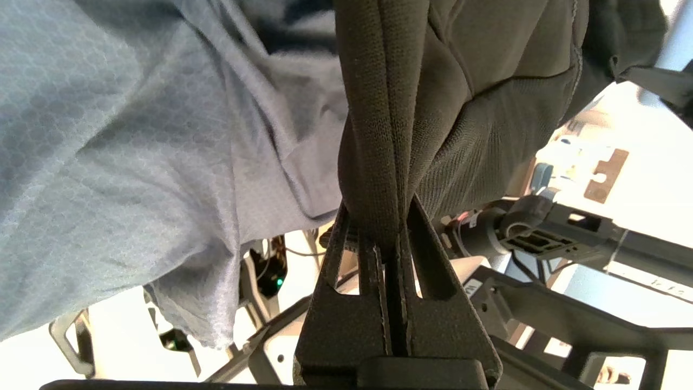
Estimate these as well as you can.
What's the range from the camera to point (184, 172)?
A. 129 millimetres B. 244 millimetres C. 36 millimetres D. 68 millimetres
B.
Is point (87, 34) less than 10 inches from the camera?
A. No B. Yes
B.
